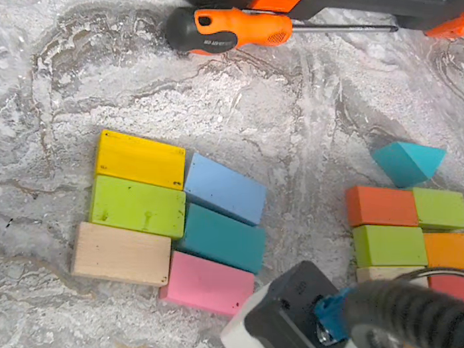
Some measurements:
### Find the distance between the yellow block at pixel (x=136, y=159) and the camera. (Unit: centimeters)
29.1 cm

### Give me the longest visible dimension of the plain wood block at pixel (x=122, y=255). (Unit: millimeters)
59 mm

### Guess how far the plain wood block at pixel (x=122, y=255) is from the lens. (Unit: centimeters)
27.3 cm

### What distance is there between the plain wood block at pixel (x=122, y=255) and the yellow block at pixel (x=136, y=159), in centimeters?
6.0 cm

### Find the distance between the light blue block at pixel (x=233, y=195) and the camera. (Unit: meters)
0.311 m

